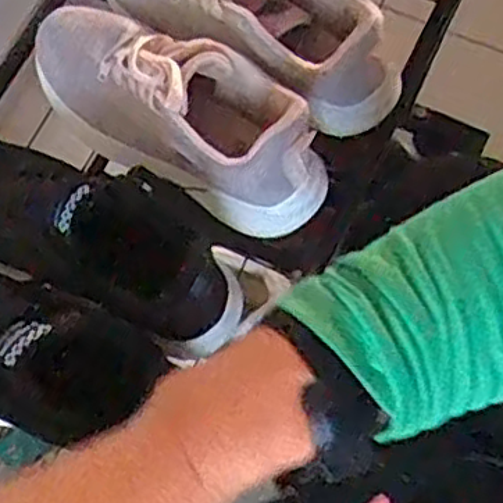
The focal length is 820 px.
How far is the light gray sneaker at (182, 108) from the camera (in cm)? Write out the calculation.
Edges: (39, 30), (327, 193)
True span parallel to the image plane: about 24.0 cm
Span in pixels = sqrt((327 - 39)^2 + (193 - 30)^2) = 331 px
Depth = focal length * true span / span in pixels = 820 * 24.0 / 331 = 59.5 cm
